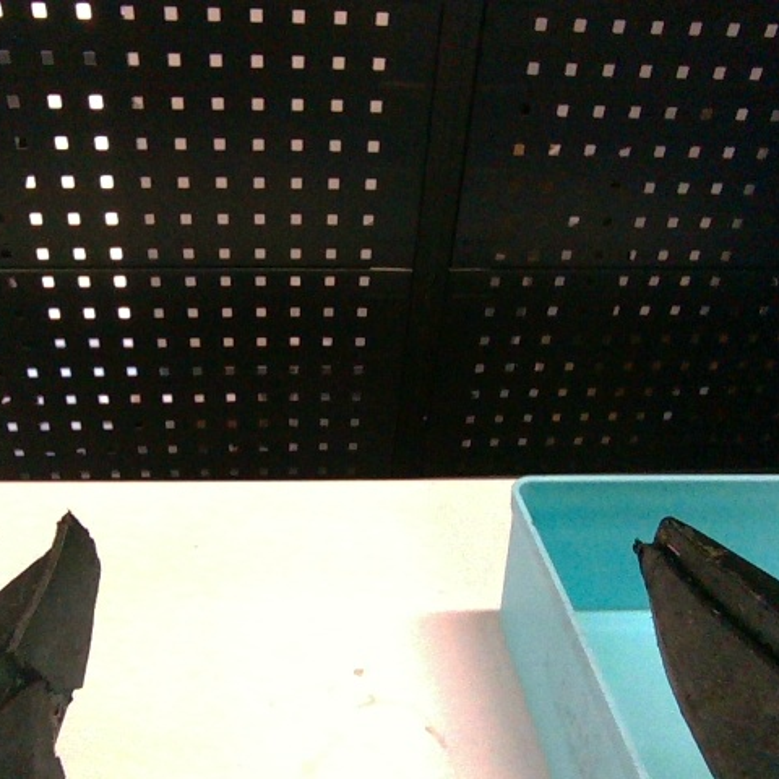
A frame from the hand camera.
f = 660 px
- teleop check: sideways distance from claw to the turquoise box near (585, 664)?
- About 99 millimeters right.
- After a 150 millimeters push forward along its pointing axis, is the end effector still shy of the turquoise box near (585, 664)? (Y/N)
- N
